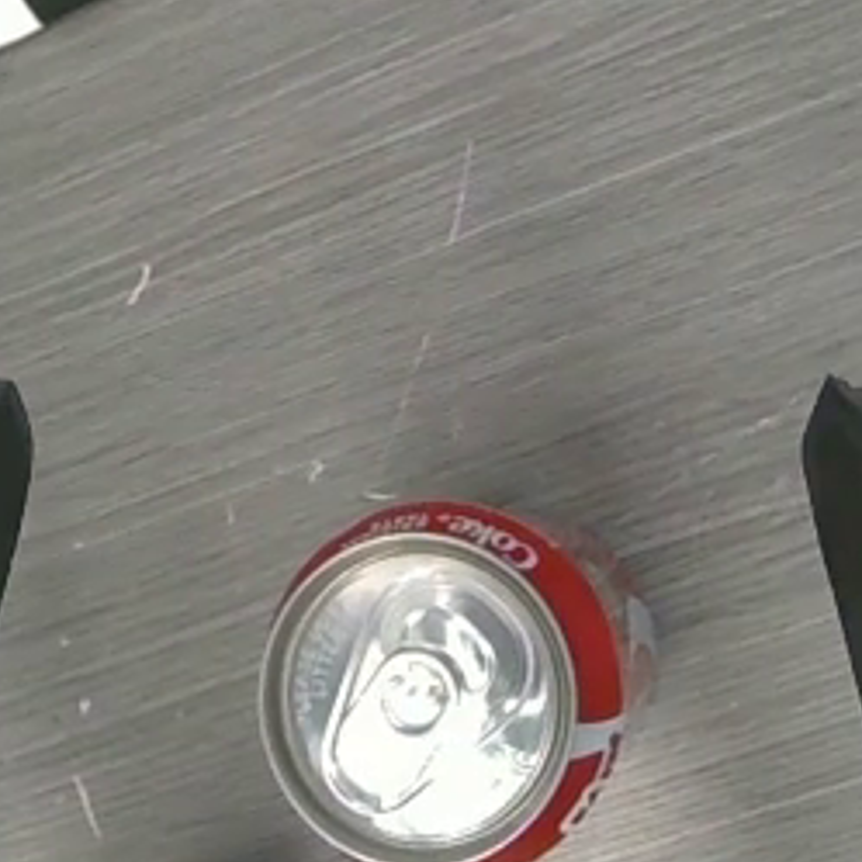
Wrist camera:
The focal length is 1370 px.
Compute the depth of the red can in camera coordinates. Use inches. Tell me briefly.
I'd say 8.8 in.

What's the grasp width for the red can (inches)? Tell me briefly.
2.4 in or so.

